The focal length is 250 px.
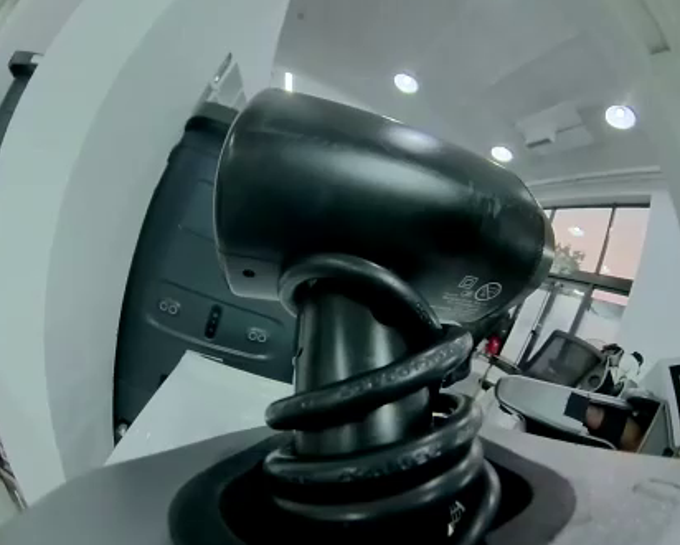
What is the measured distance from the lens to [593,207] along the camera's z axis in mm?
3978

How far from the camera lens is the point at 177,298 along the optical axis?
0.570m

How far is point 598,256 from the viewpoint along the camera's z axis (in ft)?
12.227

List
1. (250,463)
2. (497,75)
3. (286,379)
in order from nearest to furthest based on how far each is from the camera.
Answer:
(250,463), (286,379), (497,75)

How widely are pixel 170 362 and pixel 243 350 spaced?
19.8 cm

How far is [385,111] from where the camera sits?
5.735m

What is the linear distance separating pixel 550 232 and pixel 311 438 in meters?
0.125

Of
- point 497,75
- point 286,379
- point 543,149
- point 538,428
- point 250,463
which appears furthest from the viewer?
point 543,149

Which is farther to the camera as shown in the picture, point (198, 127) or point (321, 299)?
point (198, 127)

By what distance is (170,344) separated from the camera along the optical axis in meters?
0.574

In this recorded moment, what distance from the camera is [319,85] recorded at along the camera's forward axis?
214.30 inches

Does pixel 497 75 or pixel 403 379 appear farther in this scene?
pixel 497 75

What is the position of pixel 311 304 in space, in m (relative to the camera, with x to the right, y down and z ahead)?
(-0.010, 0.011, 0.085)

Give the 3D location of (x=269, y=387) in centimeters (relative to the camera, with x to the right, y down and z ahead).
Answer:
(-16.0, 25.1, 51.6)

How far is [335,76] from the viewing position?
16.944 feet

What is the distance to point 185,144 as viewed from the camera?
0.550 m

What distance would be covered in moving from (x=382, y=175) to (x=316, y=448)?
0.084 m

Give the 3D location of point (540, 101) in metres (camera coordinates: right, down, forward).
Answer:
(3.735, -3.466, 3.413)

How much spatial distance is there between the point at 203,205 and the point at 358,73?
20.400 feet

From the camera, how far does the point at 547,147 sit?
13.589 ft

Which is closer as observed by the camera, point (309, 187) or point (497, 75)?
point (309, 187)

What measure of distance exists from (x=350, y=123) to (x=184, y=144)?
67.2 centimetres

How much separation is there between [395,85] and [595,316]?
22.035ft
